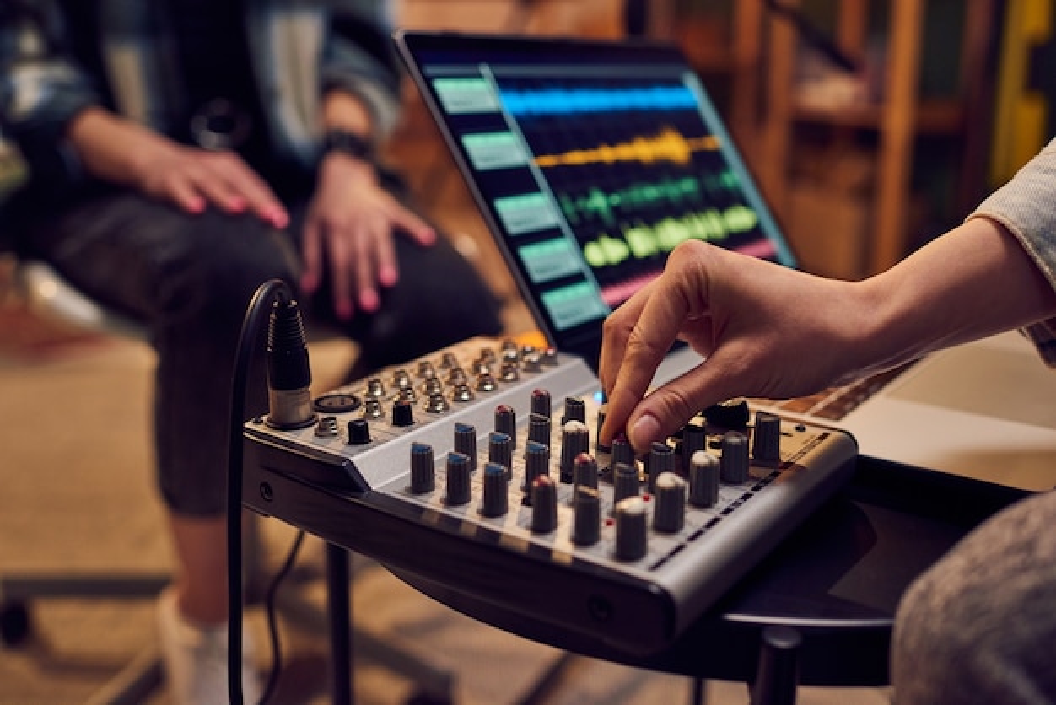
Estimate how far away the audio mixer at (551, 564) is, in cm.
49.9
